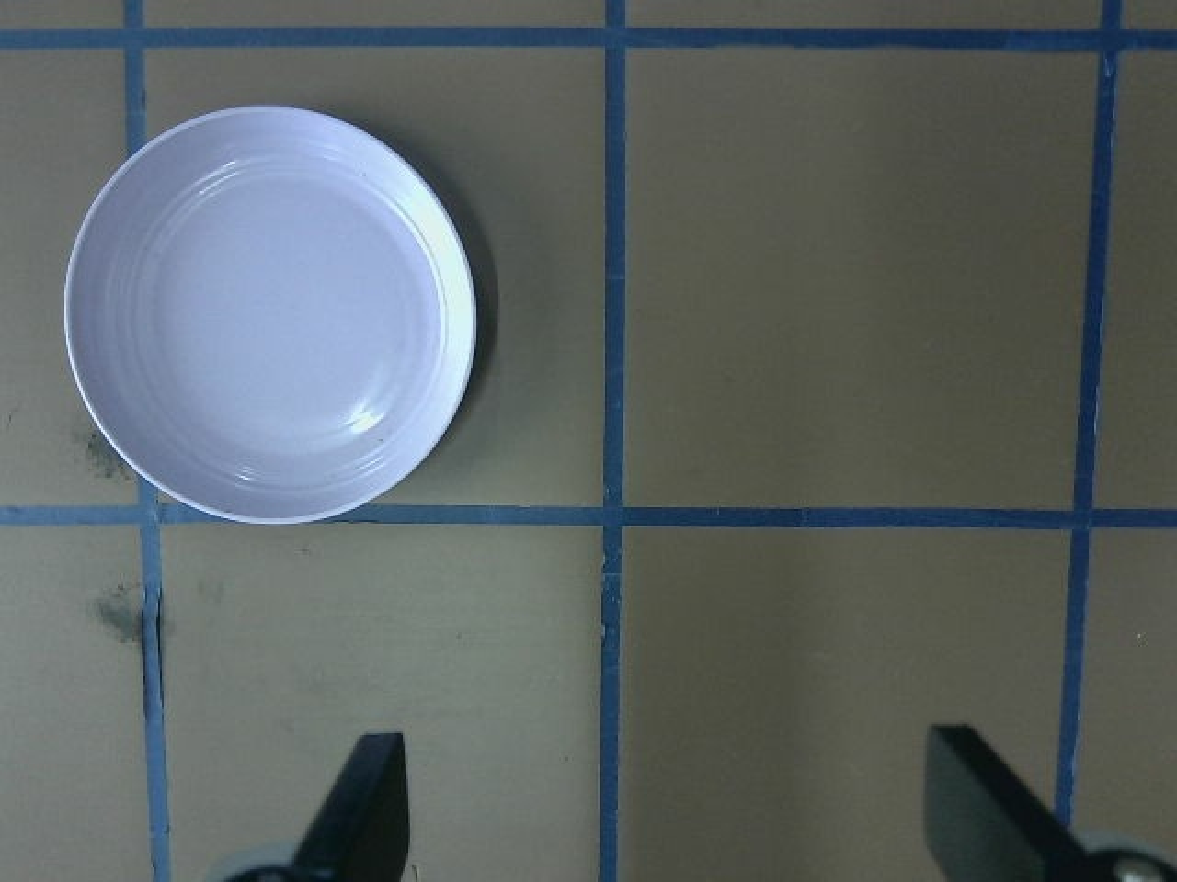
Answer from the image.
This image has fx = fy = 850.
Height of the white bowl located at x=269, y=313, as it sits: 23 mm
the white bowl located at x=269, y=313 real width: 195 mm
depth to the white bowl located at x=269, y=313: 426 mm
